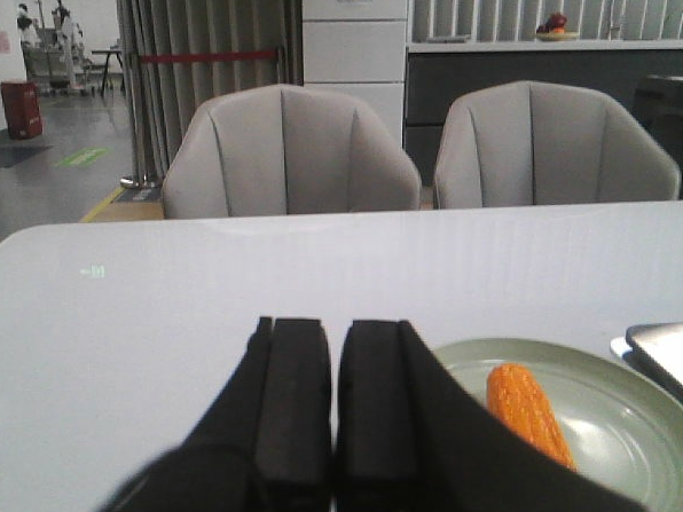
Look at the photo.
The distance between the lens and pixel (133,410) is 17.1 inches.
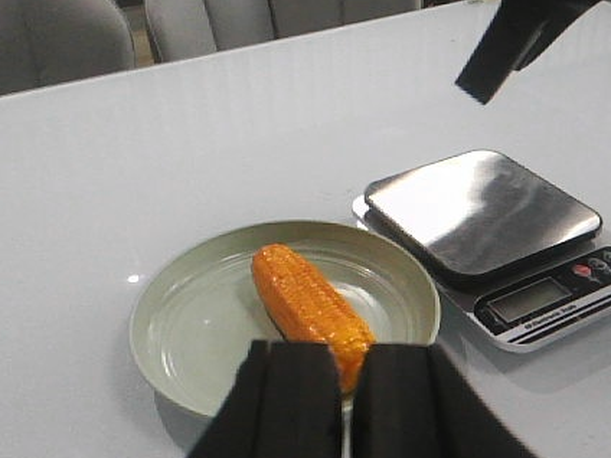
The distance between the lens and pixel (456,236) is 19.3 inches.
